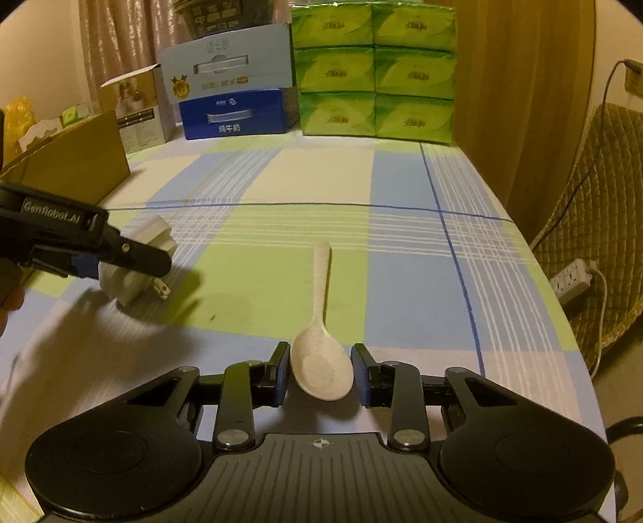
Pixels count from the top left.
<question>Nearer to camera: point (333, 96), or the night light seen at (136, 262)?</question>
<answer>The night light seen at (136, 262) is closest.</answer>
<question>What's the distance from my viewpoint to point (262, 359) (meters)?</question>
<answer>Around 0.18 m.</answer>
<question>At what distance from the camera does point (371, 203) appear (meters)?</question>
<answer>Its depth is about 0.31 m.</answer>
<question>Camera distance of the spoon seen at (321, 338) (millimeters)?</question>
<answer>161 mm, roughly.</answer>
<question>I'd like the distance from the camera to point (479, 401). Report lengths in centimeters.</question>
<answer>It's 7 cm away.</answer>
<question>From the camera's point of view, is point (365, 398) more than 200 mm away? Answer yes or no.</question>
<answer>no</answer>
